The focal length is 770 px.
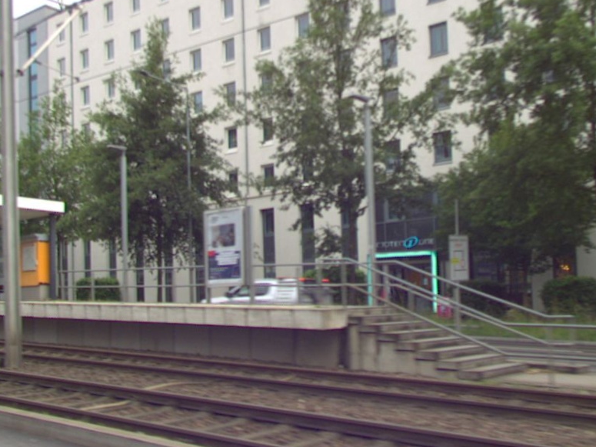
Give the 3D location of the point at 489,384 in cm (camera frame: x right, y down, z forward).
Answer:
(299, 244, 1196)

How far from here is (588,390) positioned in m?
11.0

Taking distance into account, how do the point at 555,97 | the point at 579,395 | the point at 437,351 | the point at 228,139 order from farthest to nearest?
the point at 228,139 → the point at 555,97 → the point at 437,351 → the point at 579,395

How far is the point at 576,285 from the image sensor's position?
29.8 m

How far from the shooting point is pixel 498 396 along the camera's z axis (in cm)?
1047

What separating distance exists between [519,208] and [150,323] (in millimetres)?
16377

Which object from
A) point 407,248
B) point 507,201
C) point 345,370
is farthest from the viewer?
point 407,248

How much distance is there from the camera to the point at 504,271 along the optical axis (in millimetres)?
36521

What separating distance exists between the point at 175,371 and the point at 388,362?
4.02 meters

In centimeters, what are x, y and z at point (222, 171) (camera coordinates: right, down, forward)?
(-399, -262, 4034)

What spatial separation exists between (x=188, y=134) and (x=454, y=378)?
27.3m

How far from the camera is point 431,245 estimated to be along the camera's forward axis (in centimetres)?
3711

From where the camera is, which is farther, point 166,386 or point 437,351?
point 437,351

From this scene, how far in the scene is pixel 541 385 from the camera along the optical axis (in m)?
11.7

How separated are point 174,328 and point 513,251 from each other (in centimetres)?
1822

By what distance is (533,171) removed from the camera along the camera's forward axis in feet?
76.1

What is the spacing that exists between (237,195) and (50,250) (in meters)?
17.4

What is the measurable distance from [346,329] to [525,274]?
78.8ft

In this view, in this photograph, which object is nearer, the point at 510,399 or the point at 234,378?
the point at 510,399

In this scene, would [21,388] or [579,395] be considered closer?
[579,395]

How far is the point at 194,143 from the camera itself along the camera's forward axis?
131 ft

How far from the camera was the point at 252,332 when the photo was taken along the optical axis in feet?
50.8

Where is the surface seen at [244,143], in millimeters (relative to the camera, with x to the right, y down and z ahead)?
(-3242, -4658, 46624)
